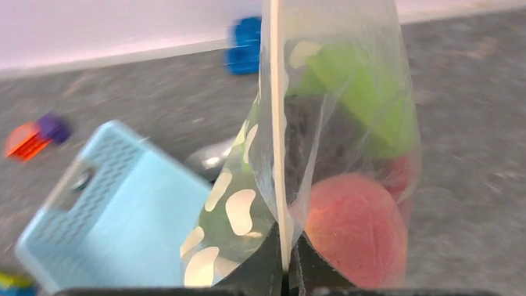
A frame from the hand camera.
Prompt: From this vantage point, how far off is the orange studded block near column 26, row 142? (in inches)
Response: The camera is 22 in from the orange studded block near column 26, row 142.

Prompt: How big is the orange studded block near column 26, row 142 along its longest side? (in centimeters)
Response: 7 cm end to end.

